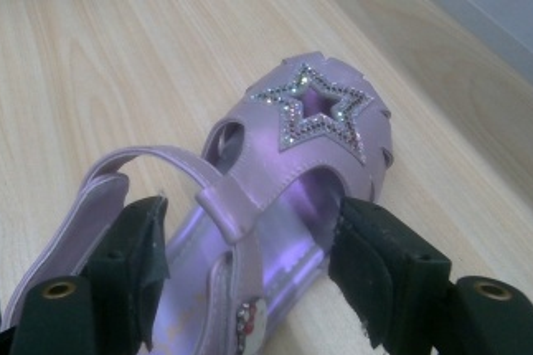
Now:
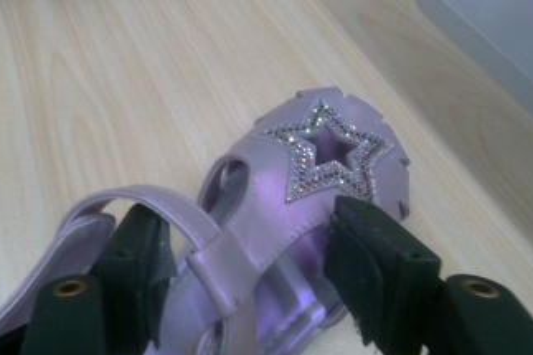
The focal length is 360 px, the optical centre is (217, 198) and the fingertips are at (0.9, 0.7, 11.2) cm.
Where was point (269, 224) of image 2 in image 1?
[266, 170]
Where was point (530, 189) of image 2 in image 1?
[522, 149]
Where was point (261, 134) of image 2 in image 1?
[253, 98]
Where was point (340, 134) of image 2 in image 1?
[324, 91]
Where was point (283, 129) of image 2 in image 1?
[271, 91]
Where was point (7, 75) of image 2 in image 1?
[31, 63]
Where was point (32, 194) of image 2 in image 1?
[55, 163]
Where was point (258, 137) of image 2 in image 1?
[251, 102]
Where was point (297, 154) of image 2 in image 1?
[286, 110]
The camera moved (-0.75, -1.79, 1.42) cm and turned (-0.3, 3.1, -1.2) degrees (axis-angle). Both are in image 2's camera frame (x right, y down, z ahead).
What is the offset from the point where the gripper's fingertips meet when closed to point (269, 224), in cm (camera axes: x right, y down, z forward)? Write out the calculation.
In image 1: (266, 170)
Lens distortion: small
Without the rotation = (266, 170) rotated by (0.3, -3.1, 1.2) degrees = (247, 169)
Disparity in y = 169 - 224 = -55 px
Pixels from centre = 169 - 198 = -29 px
Depth = (focal length * move down - pixels from centre * move ahead) / disparity = (360 * (-1.79) - (-29) * 1.42) / (-55) = (-644.4 - (-41.18)) / (-55) = -603.22 / (-55) = 11.0 cm
Right of the camera = (x - centre x) * depth / focal length = (269 - 217) * 11.0 / 360 = 1.6 cm
Down from the camera = (y - centre y) * depth / focal length = (224 - 198) * 11.0 / 360 = 0.8 cm
From the fingertips = (right, down, depth) - fingertips = (1.6, 0.8, 11.0) - (0.9, 0.7, 11.2) = (0.7, 0.1, -0.2) cm
Would the fingertips close on that exact spot? yes
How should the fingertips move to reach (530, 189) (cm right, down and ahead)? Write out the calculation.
In image 1: (522, 149)
Lens distortion: small
Without the rotation = (522, 149) rotated by (0.3, -3.1, 1.2) degrees = (491, 155)
Disparity in x = 491 - 530 = -39 px
Pixels from centre = 491 - 217 = 274 px
Depth = (focal length * move right - pixels from centre * move ahead) / disparity = (360 * (-0.75) - 274 * 1.42) / (-39) = (-270 - 389.08) / (-39) = -659.08 / (-39) = 16.9 cm
Right of the camera ~ 14.9 cm
Down from the camera ~ -0.4 cm
From the fingertips = (right, down, depth) - fingertips = (14.9, -0.4, 16.9) - (0.9, 0.7, 11.2) = (14.0, -1.1, 5.7) cm
Would the fingertips close on that exact spot? no
